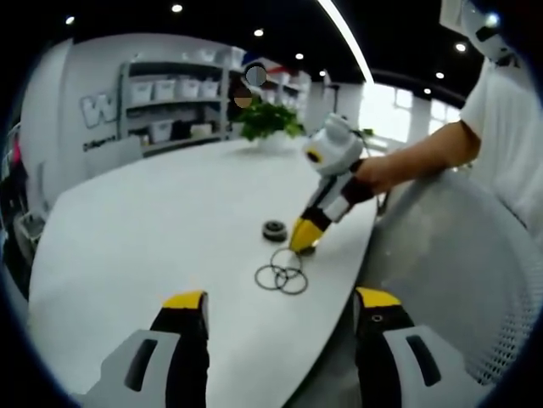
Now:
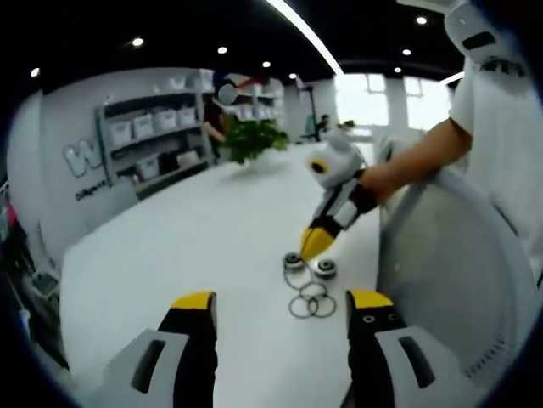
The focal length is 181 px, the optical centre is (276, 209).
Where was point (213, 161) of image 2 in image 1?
[225, 137]
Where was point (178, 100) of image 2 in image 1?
[204, 73]
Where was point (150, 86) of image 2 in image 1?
[180, 53]
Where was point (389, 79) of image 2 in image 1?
[417, 98]
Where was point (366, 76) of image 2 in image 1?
[395, 91]
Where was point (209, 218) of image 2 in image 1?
[205, 180]
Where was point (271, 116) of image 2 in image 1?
[292, 107]
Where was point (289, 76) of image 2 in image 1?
[319, 72]
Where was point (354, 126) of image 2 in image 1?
[372, 135]
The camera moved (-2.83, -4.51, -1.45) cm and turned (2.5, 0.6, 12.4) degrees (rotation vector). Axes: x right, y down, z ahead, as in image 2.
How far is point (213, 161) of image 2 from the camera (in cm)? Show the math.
Same point in image 1: (225, 137)
Lens distortion: too large to triangulate
Depth by eye ≈ 251.1 cm
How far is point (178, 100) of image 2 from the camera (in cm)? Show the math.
Same point in image 1: (204, 73)
Lens distortion: too large to triangulate
Depth by eye ≈ 206.8 cm
